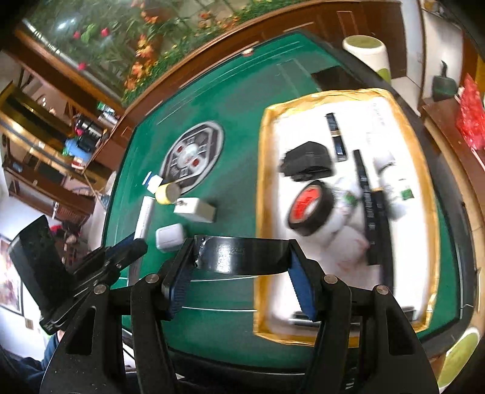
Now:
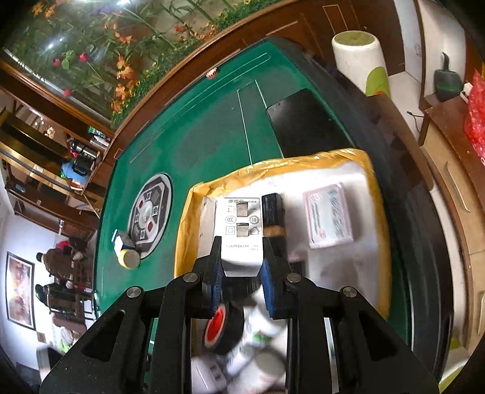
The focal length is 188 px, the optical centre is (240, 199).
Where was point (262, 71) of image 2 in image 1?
[298, 53]
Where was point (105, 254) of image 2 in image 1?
[122, 210]
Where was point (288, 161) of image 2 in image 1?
[341, 92]
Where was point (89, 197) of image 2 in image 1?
[89, 177]
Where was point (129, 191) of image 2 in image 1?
[159, 145]
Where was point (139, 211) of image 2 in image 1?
[178, 155]
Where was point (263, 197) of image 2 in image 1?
[327, 115]
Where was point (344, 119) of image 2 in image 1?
[368, 84]
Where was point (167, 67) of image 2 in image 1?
[187, 50]
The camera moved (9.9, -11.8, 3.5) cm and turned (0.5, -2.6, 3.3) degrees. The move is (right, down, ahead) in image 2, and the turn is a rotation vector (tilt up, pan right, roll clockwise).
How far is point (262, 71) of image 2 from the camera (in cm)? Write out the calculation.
In image 1: (298, 53)
Lens distortion: too large to triangulate
Estimated depth ≈ 32.2 cm
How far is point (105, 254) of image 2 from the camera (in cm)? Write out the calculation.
In image 1: (122, 210)
Lens distortion: too large to triangulate
Estimated depth ≈ 45.1 cm
